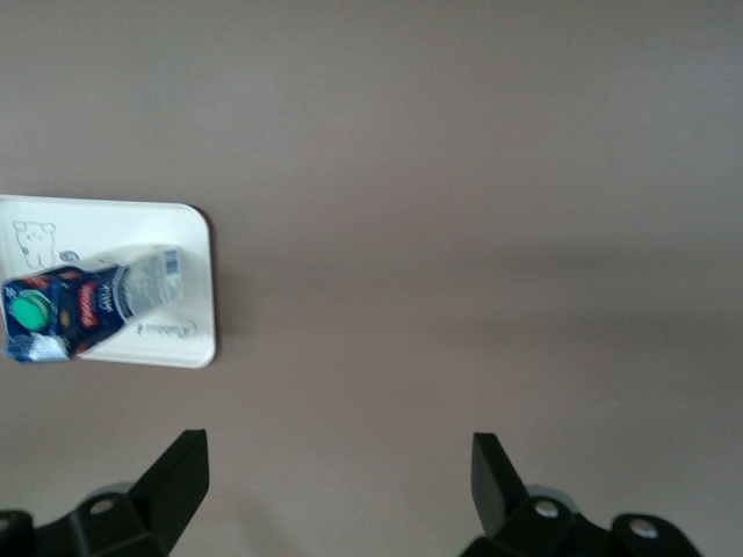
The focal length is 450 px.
1. After flipping this image so left swaps with right, is the green cap seen at <29, 308> on the right or left?
Right.
2. To back away from the tray seen at <48, 232>, should the gripper move toward the left or right side of the image?
Right.
